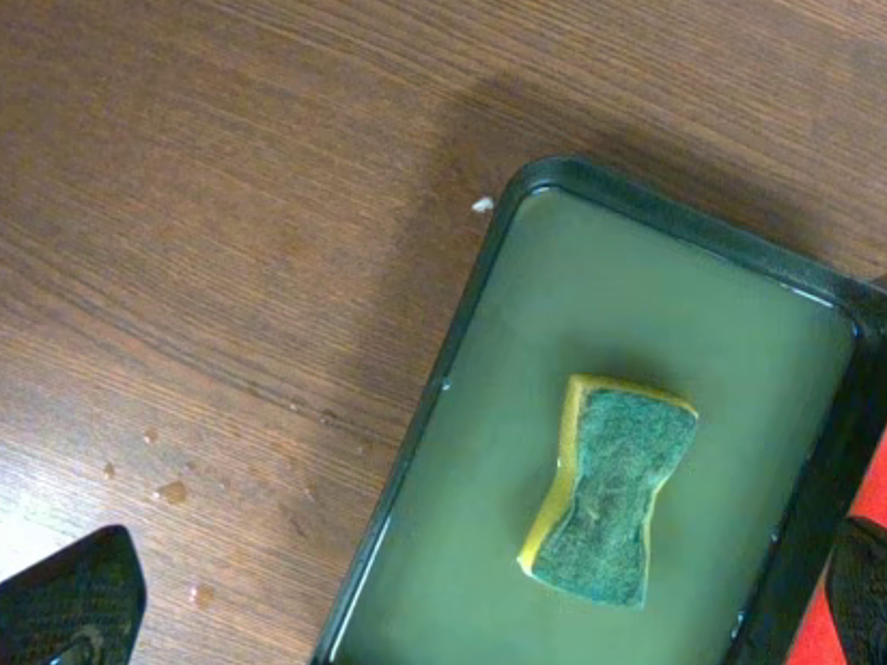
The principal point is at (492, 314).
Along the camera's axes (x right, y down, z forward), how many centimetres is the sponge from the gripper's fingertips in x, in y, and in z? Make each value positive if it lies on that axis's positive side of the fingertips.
(5.4, 4.3, 20.8)
